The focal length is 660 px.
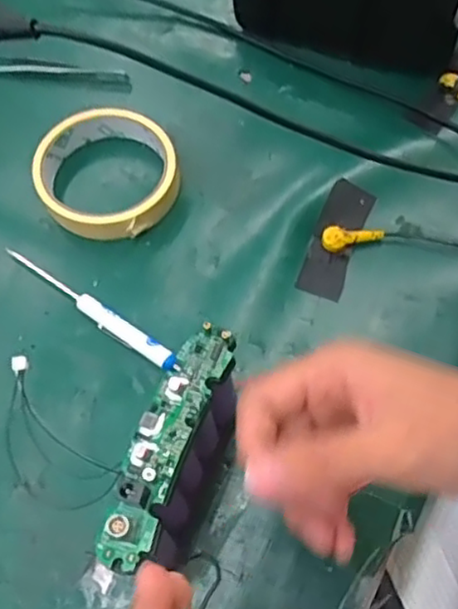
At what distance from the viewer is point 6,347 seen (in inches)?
16.61

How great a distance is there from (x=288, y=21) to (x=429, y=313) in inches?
9.33

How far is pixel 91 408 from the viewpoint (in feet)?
1.300

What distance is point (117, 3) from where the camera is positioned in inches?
21.16

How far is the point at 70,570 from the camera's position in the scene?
1.155 ft

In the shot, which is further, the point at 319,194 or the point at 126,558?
the point at 319,194

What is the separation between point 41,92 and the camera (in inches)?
20.61

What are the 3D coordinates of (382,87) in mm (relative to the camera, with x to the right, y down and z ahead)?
(113, -153, 490)

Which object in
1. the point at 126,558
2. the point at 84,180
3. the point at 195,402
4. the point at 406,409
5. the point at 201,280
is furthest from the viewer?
the point at 84,180

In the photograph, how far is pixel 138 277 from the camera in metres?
0.433

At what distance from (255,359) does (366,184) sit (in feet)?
0.473

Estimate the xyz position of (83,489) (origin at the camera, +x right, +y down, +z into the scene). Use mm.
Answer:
(-81, 105, 373)

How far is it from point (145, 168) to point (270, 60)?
0.416ft

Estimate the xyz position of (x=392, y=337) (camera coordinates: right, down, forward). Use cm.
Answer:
(10.3, 2.1, 40.5)

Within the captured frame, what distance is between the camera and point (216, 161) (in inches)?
18.61

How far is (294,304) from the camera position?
0.417m

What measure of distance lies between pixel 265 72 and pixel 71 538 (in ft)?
1.139

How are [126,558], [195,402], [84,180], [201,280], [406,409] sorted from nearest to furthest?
[406,409] → [126,558] → [195,402] → [201,280] → [84,180]

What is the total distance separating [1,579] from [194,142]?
30.3 centimetres

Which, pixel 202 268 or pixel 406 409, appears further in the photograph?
pixel 202 268

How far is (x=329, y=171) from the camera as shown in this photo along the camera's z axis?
45.9 centimetres

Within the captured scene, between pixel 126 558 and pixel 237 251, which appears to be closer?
pixel 126 558

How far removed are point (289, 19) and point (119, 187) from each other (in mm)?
171
